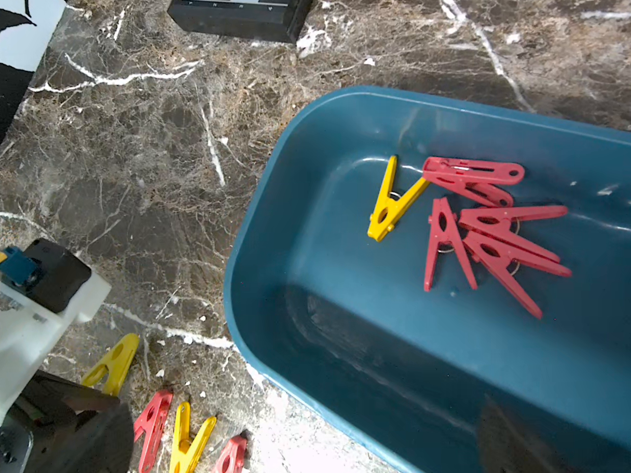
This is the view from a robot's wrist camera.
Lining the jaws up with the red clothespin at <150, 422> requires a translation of 119 mm to the left and 162 mm down.
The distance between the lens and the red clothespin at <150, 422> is 269 mm.
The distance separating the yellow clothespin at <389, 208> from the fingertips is 163 mm.
